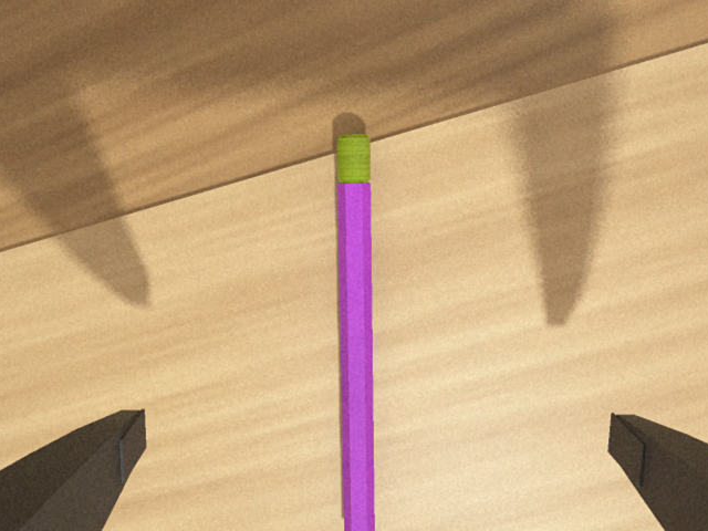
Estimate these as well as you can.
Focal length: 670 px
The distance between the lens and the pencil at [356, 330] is eighteen centimetres.
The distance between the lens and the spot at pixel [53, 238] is nineteen centimetres.
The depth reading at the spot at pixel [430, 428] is twenty centimetres.
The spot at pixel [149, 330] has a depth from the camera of nineteen centimetres.
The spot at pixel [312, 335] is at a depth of nineteen centimetres.
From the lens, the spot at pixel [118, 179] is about nineteen centimetres away.
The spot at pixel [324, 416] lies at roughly twenty centimetres from the camera.
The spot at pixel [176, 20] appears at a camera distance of eighteen centimetres.
